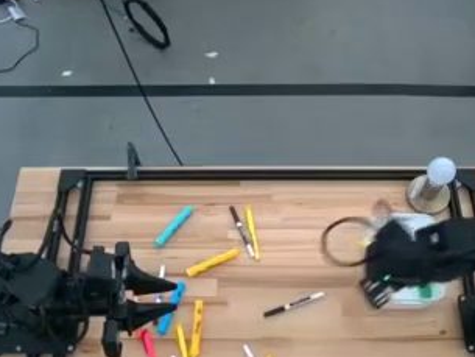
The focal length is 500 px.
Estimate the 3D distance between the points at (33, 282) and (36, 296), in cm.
2.2
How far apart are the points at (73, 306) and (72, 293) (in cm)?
1.9
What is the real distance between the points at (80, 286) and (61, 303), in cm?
3.4
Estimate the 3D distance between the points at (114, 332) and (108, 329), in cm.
1.0
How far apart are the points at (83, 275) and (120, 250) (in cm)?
6.7
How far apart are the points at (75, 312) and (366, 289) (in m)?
0.456
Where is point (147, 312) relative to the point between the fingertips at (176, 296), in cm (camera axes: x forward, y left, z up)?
-3.2, 3.7, -1.9
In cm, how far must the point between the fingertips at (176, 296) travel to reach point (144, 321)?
5.9
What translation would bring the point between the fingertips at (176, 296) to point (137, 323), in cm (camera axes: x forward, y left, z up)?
-1.9, 5.3, -3.7
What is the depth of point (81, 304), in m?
0.701
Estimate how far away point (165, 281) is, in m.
0.747
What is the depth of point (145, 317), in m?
0.721
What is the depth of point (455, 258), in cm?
66.5
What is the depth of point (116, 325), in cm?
66.7
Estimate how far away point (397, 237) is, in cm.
81.8
